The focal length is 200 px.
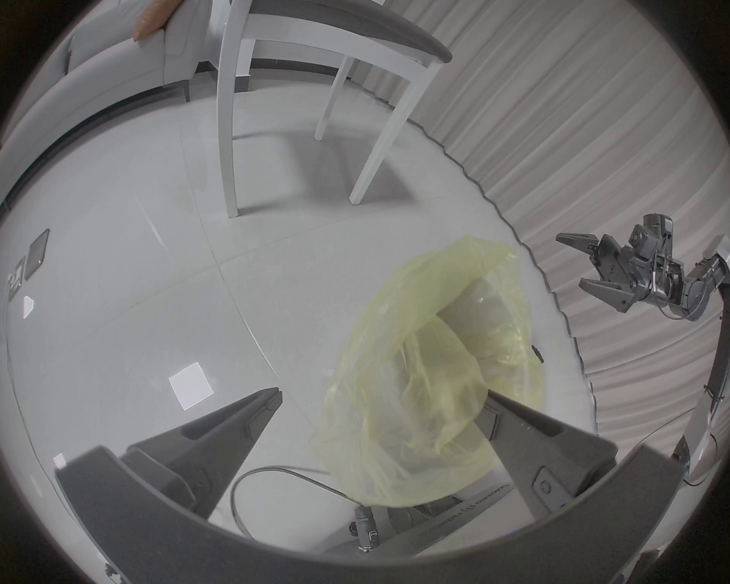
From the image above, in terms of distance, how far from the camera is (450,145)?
1114 millimetres

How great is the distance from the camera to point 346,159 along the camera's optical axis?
642 millimetres

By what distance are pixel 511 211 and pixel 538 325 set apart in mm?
744

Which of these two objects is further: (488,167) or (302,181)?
(488,167)

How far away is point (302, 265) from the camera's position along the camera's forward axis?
1.342 feet

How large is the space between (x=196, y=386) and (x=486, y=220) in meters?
1.332

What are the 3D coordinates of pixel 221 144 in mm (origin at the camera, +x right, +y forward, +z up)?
(-238, 230, 248)

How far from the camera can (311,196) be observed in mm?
498

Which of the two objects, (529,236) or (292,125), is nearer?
(292,125)

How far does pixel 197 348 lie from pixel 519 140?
172.0 cm

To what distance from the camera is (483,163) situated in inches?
40.43

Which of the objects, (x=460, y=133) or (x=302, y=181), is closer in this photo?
(x=302, y=181)

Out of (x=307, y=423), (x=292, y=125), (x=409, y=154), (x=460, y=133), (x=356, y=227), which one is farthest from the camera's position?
(x=460, y=133)

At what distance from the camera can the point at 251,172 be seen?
44.8 centimetres

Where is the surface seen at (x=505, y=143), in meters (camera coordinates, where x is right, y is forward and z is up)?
(0.875, 0.867, 0.935)

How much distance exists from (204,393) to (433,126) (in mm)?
1783

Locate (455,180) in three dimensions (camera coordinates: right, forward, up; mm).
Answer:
(550, 1025, 686)

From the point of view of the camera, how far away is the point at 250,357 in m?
0.302

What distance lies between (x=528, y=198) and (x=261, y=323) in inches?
58.69

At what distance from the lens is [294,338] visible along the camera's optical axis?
1.138 ft

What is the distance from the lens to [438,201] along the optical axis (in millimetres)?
785

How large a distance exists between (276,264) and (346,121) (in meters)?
0.931

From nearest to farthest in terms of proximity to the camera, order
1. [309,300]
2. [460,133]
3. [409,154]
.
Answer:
1. [309,300]
2. [409,154]
3. [460,133]
